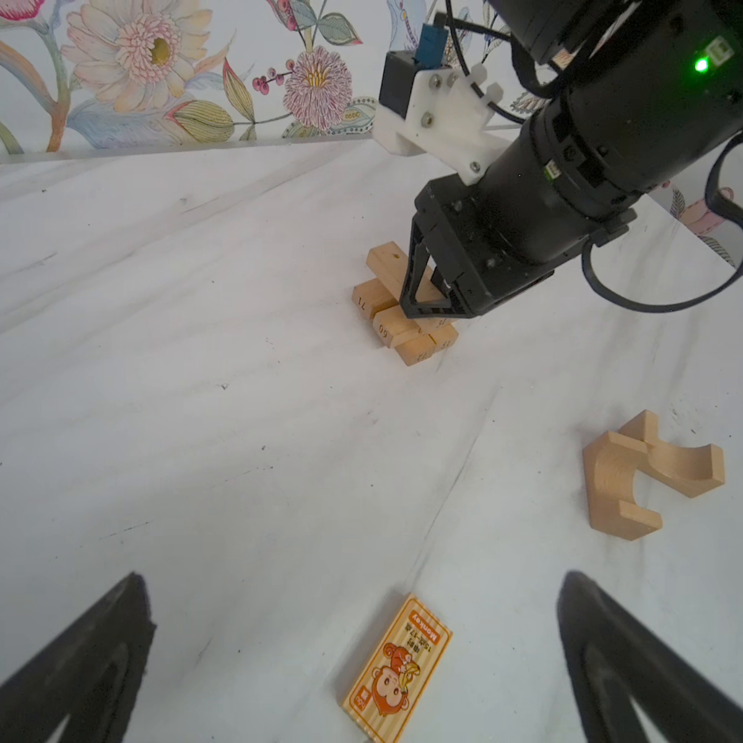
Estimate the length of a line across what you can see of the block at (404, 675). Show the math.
Actual size: about 3.0 cm
Edges: (371, 654), (424, 688)
Apparent size = sqrt((424 - 371)^2 + (688 - 654)^2) = 63 px
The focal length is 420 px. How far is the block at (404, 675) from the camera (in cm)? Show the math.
Distance from the camera = focal length * actual size / apparent size = 420 * 3.0 / 63 = 20.0 cm
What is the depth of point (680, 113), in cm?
14.3
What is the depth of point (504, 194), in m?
0.203
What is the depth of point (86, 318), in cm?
30.7
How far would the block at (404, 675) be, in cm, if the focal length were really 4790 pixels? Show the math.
Distance from the camera = focal length * actual size / apparent size = 4790 * 3.0 / 63 = 228.1 cm
